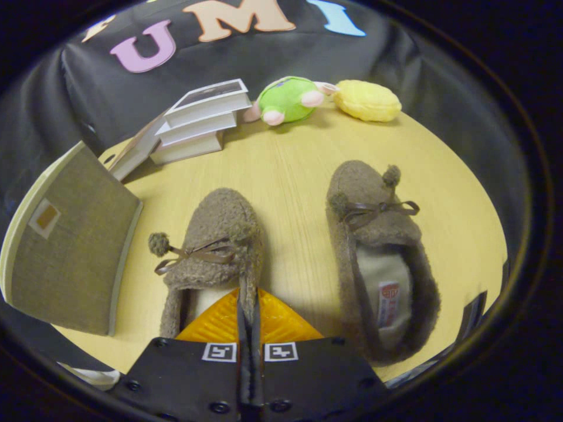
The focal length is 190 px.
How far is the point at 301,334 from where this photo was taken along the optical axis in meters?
0.083

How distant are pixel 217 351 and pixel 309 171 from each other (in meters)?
0.272

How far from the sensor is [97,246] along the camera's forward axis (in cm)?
16.2

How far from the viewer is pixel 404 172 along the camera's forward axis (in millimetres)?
268

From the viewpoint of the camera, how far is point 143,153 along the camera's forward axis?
28.9cm

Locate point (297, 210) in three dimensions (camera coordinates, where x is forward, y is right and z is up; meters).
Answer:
(0.238, 0.019, 0.001)

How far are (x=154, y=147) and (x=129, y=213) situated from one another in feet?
0.590

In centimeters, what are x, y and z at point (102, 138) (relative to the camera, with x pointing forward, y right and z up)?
(56.6, -84.7, 43.7)

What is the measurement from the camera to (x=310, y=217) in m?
0.229

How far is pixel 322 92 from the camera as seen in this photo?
0.305 metres

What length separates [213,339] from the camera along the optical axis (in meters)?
0.073

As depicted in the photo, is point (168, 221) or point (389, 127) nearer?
point (168, 221)

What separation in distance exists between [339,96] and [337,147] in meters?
0.204

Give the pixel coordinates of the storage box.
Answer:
[70,252]

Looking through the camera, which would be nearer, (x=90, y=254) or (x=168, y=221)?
(x=90, y=254)

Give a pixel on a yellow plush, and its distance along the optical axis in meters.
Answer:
(368, 100), 0.330 meters

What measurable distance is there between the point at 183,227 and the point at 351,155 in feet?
0.963

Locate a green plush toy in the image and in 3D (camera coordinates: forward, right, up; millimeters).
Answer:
(287, 99), at (323, 22, 253)

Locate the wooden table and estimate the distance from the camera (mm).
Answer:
(293, 170), 287 mm

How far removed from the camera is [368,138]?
0.335 m

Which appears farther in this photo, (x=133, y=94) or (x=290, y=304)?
(x=133, y=94)
